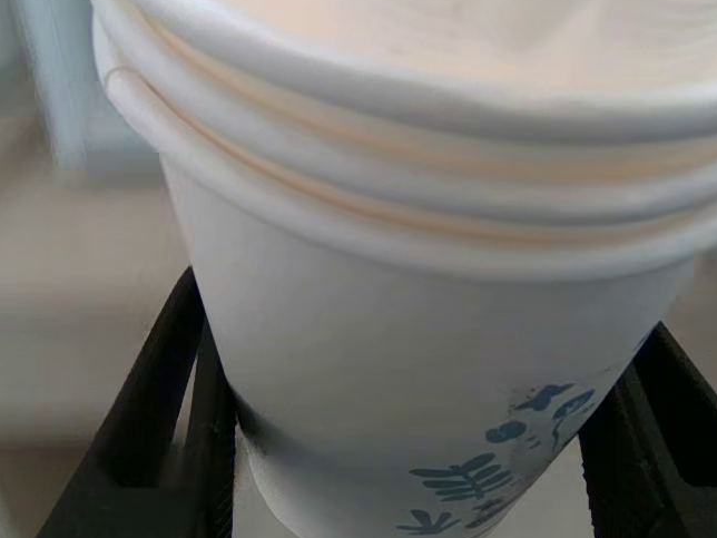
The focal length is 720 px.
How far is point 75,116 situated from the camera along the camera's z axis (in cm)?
49.0

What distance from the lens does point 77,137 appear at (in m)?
0.499

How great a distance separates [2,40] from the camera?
671 millimetres

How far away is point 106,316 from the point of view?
39.8 centimetres

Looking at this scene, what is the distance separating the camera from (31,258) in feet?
1.400

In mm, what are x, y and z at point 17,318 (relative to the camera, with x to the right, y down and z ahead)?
(-190, 27, 400)

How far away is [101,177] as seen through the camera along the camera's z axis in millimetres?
521

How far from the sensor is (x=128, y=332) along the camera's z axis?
0.404 m

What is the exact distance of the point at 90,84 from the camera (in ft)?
1.558

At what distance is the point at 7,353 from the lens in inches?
16.42
